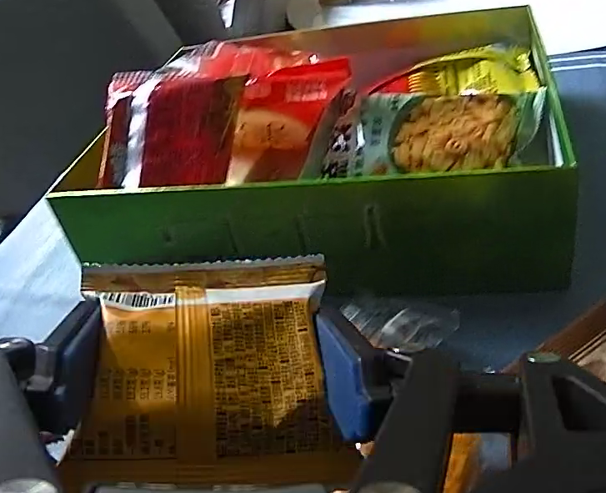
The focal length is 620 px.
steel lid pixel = no steel lid in this image
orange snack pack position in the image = x=210, y=374
